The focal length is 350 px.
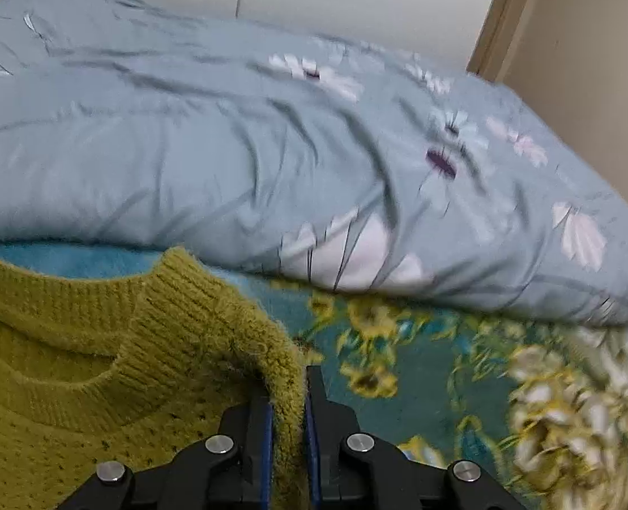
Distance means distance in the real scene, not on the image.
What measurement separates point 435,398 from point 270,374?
0.184 meters

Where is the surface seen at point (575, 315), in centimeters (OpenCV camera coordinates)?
(29.7, 5.8, 30.6)

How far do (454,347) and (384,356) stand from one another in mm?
68

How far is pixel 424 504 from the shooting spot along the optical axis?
0.197 ft

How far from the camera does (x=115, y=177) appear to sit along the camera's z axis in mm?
267

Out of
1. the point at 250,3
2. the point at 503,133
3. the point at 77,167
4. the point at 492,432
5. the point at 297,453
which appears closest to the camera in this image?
the point at 297,453

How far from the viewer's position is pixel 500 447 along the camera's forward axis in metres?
0.210

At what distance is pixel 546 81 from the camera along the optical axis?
5.812 feet

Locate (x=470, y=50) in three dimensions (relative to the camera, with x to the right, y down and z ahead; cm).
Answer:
(74.8, -97.0, 130.6)

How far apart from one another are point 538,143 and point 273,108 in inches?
25.12

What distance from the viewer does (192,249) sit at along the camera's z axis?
26.9 cm

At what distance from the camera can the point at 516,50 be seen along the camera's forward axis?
2025 millimetres

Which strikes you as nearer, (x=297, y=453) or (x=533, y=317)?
(x=297, y=453)

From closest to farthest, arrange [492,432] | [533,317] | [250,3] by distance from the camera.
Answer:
[492,432] < [533,317] < [250,3]

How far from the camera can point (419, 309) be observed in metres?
0.289

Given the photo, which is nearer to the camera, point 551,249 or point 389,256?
point 389,256

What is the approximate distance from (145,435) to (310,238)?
19.1 cm

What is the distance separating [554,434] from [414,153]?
318 millimetres

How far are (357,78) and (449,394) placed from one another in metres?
0.593

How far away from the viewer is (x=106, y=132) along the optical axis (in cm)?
28.7

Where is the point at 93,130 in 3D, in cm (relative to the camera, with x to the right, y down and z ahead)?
(-22.1, -13.4, 28.7)

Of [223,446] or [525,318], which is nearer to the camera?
[223,446]

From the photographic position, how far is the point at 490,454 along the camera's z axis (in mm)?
205
